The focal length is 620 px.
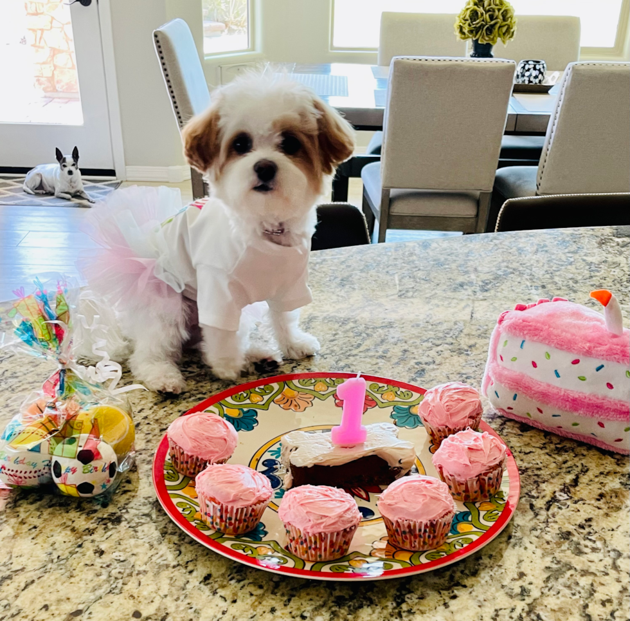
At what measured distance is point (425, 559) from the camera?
593 millimetres

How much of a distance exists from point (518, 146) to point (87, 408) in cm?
327

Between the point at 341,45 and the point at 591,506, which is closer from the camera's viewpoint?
the point at 591,506

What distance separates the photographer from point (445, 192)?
9.71 feet

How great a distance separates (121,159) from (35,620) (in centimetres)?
459

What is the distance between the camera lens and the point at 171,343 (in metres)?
1.15

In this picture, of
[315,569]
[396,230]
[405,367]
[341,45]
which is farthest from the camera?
[341,45]

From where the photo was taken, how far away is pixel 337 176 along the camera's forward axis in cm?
324

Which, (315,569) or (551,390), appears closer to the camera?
(315,569)

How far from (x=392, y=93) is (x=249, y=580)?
7.73 feet

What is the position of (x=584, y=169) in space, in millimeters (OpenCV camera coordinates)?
(1202, -627, 2762)

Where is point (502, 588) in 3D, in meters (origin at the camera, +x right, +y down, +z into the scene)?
(0.17, 0.26, 0.57)

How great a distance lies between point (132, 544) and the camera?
62 cm

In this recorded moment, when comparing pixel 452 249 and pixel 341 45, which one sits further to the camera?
pixel 341 45

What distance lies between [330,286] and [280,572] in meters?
0.73

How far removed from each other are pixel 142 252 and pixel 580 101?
2145mm

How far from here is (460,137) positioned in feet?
8.88

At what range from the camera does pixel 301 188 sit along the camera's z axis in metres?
1.15

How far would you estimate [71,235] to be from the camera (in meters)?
3.73

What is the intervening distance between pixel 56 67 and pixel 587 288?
14.9 feet

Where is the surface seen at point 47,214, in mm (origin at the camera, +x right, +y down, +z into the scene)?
(-1751, -627, 4055)

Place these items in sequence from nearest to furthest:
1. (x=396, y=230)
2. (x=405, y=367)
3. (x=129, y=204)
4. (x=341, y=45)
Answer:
(x=405, y=367), (x=129, y=204), (x=396, y=230), (x=341, y=45)

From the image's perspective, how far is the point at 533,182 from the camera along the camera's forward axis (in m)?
2.97
